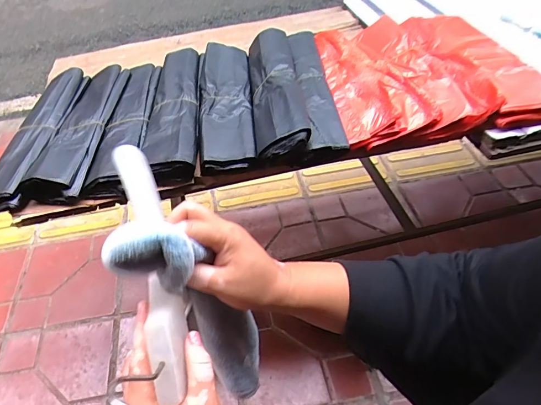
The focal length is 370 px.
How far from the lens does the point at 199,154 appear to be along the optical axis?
0.553 meters

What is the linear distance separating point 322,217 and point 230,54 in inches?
25.14

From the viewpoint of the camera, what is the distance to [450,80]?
639mm

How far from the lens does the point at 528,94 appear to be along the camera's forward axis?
1.990 feet

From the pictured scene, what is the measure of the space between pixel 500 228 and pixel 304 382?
63.7cm

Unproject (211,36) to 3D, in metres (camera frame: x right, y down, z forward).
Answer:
(-0.140, -0.395, 0.858)

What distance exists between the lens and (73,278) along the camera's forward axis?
105.3cm

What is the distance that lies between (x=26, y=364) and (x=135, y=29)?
6.182 ft

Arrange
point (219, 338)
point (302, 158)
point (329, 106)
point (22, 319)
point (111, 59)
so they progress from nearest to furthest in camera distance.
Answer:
point (219, 338) → point (302, 158) → point (329, 106) → point (111, 59) → point (22, 319)

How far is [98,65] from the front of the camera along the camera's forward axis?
794 millimetres

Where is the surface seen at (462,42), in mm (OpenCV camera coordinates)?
(365, -307, 742)

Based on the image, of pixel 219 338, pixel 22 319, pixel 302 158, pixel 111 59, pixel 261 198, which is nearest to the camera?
pixel 219 338

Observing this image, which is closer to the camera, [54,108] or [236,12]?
[54,108]

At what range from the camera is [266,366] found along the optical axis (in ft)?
2.944

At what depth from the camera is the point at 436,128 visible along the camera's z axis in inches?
23.30

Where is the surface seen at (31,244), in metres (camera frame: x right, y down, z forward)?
(-0.795, 0.139, 1.145)

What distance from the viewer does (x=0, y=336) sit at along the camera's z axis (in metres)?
0.916

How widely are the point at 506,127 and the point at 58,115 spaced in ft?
2.421

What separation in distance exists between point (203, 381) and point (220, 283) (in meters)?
0.080

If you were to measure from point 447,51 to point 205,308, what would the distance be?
0.659m

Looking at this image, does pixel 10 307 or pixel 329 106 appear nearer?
pixel 329 106

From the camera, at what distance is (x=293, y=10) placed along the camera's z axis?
247.8cm

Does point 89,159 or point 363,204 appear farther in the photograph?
point 363,204
